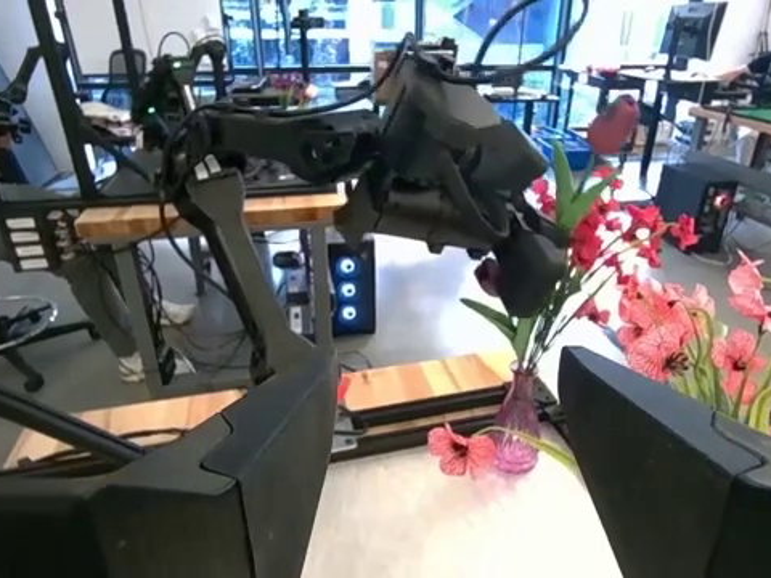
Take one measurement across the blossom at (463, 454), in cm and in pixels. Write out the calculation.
Real size ~ 3.6 cm
Edges: (427, 443), (491, 463)
Size in the image = sqrt((491 - 427)**2 + (463 - 443)**2) = 67 px
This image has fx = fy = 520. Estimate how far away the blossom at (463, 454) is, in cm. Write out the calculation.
Depth = focal length * real size / size in the image = 520 * 3.6 / 67 = 27.9 cm
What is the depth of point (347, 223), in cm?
40.8
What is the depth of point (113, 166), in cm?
181.9
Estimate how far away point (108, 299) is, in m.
1.722
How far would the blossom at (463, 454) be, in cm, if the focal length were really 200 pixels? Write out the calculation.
Depth = focal length * real size / size in the image = 200 * 3.6 / 67 = 10.7 cm
